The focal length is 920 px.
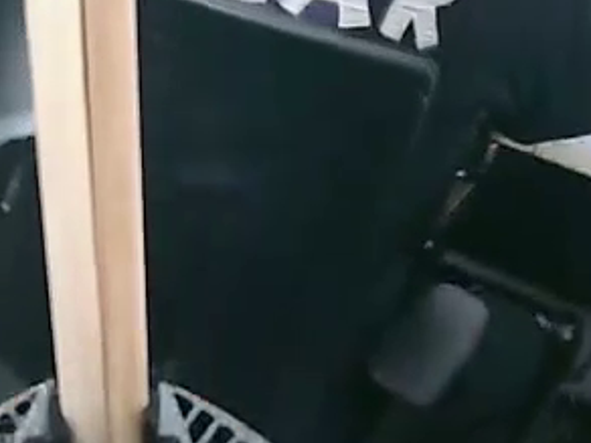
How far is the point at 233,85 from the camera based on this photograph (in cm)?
59.4

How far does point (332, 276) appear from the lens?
645 millimetres

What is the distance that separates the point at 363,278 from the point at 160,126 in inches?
6.81

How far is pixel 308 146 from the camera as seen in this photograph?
60.4cm

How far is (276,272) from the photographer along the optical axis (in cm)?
65.1

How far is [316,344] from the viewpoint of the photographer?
0.674m

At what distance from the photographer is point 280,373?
69.0 cm

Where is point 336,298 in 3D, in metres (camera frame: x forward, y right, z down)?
(0.653, 0.029, 0.054)

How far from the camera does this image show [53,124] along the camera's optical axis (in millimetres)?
107

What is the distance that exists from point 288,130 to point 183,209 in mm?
98

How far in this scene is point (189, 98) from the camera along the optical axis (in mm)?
604

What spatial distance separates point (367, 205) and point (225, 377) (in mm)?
184

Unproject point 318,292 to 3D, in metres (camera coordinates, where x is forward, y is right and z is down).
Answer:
(0.653, 0.016, 0.050)

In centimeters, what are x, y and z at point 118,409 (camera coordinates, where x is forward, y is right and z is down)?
(12.6, -2.5, 2.6)

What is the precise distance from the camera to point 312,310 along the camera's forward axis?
2.169ft
